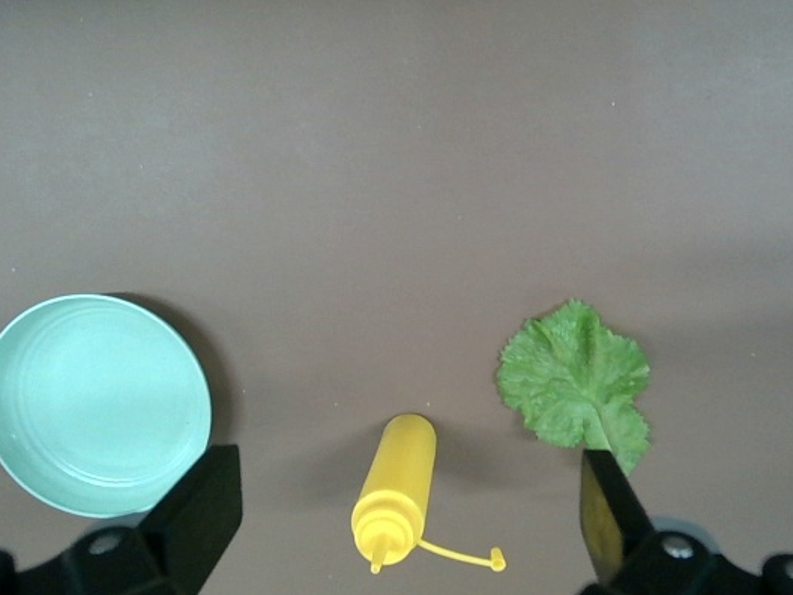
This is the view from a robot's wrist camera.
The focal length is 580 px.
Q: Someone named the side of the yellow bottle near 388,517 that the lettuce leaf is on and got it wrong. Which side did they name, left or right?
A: left
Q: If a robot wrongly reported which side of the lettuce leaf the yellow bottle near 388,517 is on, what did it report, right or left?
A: right
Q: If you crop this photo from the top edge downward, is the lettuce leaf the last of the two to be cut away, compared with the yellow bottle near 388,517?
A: no
